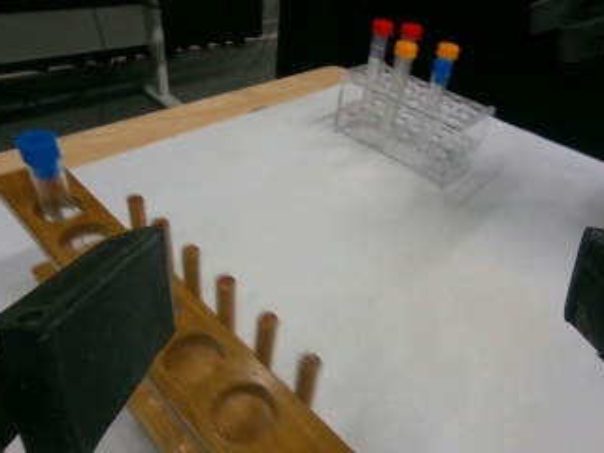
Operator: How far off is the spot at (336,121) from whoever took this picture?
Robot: It's roughly 49.1 cm from the lens.
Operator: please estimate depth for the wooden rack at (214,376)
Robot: 15.4 cm.
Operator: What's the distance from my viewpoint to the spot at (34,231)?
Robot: I'd say 20.6 cm.
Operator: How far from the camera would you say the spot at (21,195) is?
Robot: It's about 22.3 cm away.
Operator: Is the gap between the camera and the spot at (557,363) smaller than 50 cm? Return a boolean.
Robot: True
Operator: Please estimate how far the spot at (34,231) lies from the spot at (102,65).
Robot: Roughly 218.8 cm.
